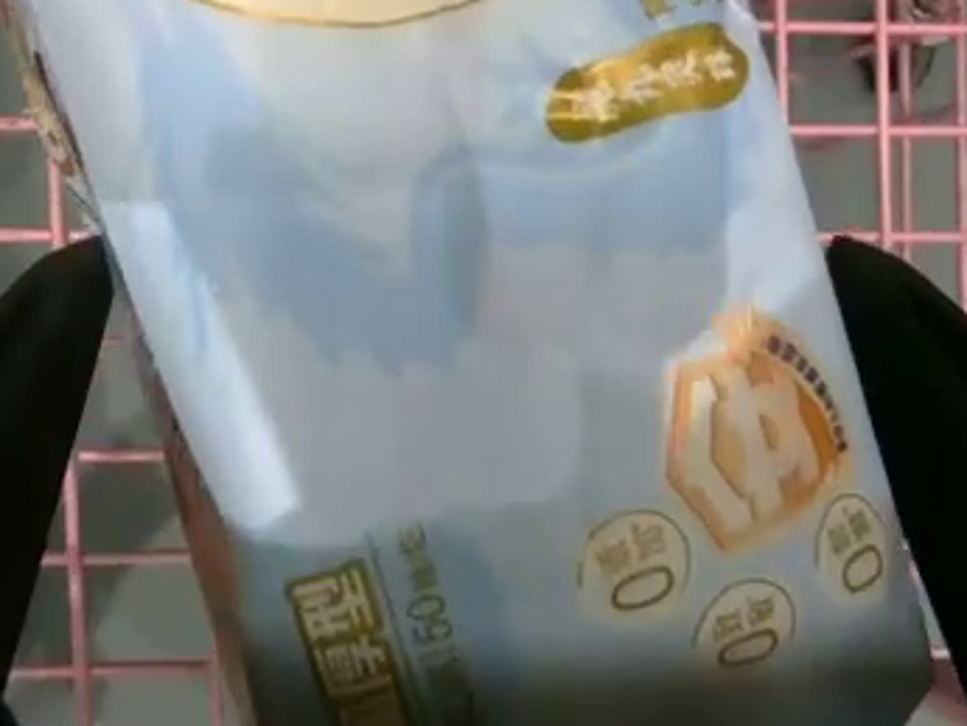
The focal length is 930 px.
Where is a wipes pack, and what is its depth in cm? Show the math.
Pixel: (382, 21)
Opposite edges: (153, 353), (797, 180)
Apparent span = √((797 - 153)² + (353 - 180)²) = 667 px
Real span ≈ 6.8 cm
Depth = focal length · real span / apparent span = 930 · 6.8 / 667 = 9.5 cm
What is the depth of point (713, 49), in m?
0.10
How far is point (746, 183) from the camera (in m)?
0.10
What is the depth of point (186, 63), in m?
0.09
